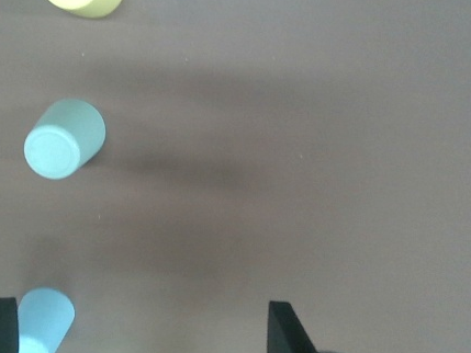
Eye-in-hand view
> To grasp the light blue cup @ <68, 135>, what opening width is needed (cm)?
Approximately 6.4cm.
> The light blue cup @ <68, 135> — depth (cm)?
Approximately 40.8cm.
